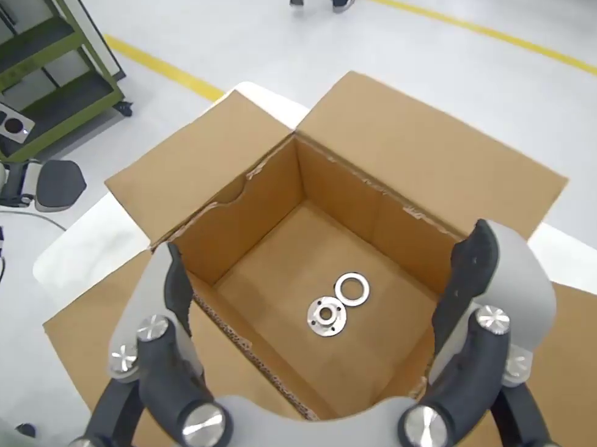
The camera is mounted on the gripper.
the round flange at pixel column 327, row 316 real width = 6 centimeters.
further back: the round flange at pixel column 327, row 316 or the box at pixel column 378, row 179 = The round flange.
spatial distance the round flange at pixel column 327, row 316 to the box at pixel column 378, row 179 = 21 centimeters.
